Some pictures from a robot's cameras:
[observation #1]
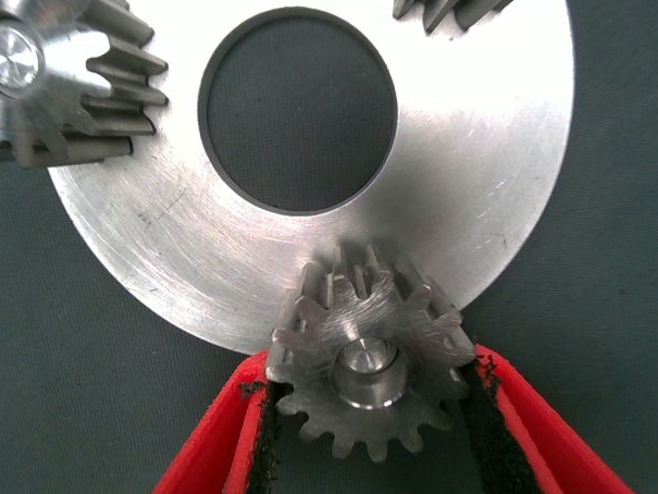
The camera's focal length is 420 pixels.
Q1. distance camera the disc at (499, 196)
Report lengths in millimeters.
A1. 110 millimetres.

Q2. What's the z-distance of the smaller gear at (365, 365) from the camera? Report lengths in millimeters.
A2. 86 millimetres.

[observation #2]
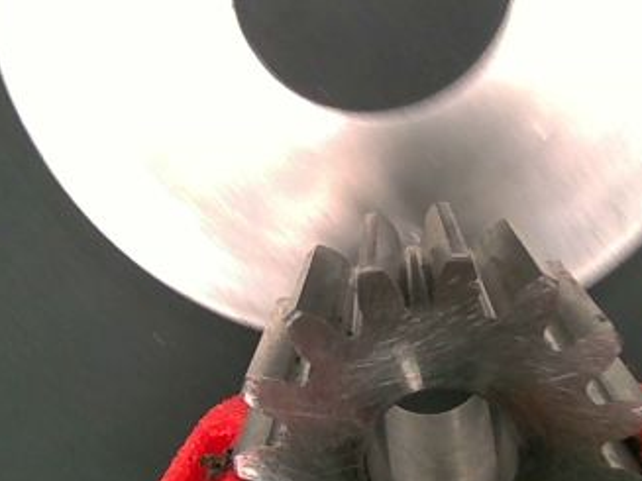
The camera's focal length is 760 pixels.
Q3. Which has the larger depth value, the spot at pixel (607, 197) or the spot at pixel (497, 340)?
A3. The spot at pixel (607, 197).

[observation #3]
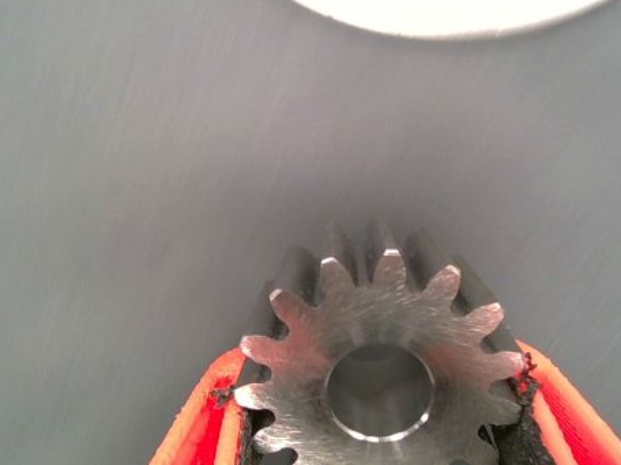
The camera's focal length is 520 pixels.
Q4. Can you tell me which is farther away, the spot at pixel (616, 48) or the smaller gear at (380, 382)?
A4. The spot at pixel (616, 48).

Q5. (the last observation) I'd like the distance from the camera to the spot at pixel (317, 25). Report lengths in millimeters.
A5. 117 millimetres.

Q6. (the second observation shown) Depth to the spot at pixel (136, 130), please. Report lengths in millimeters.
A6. 139 millimetres.

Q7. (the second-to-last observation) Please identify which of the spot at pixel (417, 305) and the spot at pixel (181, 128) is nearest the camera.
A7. The spot at pixel (417, 305).

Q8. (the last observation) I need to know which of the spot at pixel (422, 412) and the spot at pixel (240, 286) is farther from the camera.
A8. The spot at pixel (240, 286).

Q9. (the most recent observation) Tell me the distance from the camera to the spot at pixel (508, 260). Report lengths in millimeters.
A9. 122 millimetres.

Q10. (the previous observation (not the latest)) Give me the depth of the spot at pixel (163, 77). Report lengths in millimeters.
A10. 137 millimetres.

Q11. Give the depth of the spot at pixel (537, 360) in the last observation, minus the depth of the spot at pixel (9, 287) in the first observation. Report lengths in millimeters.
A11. -52 millimetres.

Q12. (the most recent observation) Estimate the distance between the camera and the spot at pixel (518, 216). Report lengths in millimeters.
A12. 120 millimetres.

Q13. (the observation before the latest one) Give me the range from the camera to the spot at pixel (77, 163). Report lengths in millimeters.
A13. 142 millimetres.

